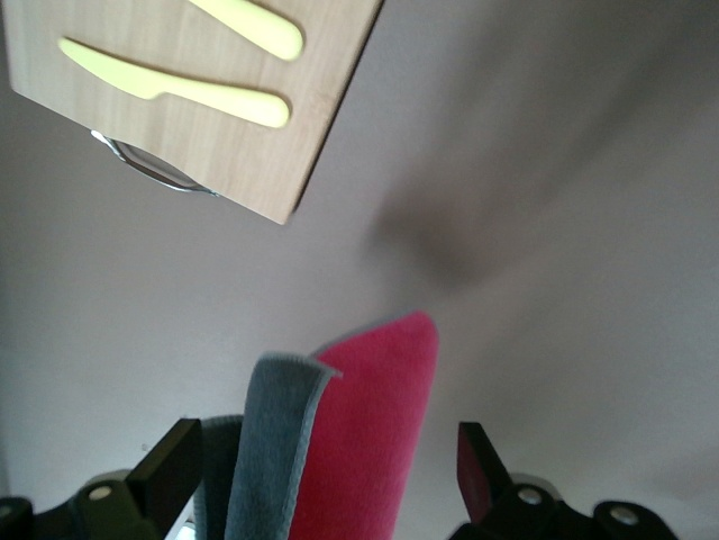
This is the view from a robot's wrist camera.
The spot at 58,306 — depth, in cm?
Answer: 50.2
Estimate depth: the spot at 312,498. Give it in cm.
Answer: 15.8
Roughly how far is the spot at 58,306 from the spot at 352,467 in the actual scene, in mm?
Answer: 483
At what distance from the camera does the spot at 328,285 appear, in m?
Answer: 0.405
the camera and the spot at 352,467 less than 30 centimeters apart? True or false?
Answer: true
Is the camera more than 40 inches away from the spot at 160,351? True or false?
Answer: false
